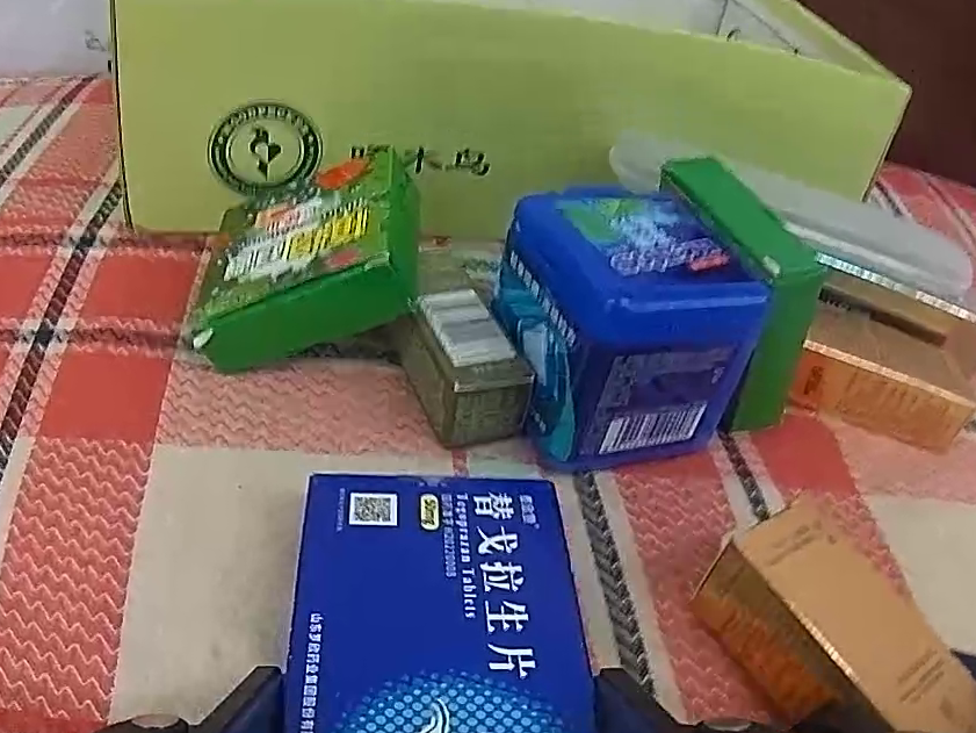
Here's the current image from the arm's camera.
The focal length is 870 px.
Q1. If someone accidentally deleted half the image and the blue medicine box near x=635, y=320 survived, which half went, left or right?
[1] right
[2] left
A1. 2

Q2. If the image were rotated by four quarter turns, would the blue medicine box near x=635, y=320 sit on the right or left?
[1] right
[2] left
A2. 1

